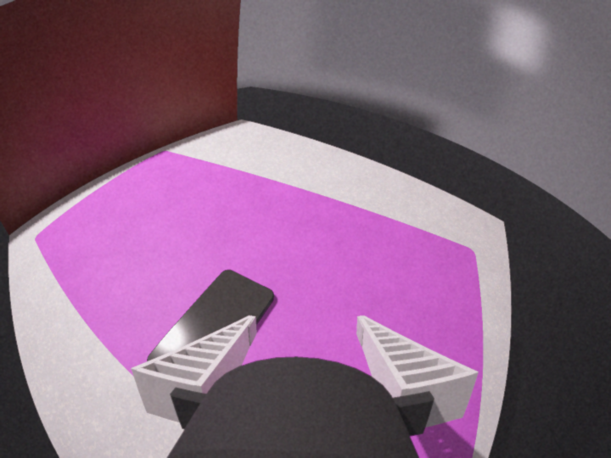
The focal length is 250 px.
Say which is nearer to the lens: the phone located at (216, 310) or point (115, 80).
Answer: The phone located at (216, 310)
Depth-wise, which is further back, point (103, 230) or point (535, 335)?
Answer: Point (535, 335)
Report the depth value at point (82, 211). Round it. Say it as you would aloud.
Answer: Thirty-three centimetres
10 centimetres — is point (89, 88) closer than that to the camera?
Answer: No
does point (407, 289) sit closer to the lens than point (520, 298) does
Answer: Yes
